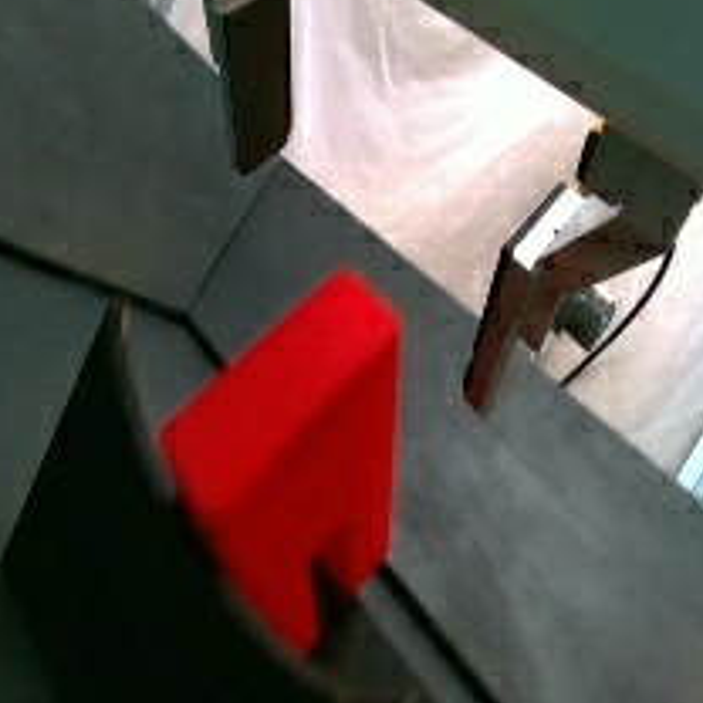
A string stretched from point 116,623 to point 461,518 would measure 26.4 centimeters.
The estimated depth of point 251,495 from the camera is 12.3 centimeters.
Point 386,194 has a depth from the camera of 65.4 centimeters.
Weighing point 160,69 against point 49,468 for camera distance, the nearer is point 49,468.
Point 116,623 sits 13.8 centimeters from the camera.
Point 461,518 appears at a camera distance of 36.2 centimeters.
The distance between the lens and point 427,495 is 37.0 centimeters.
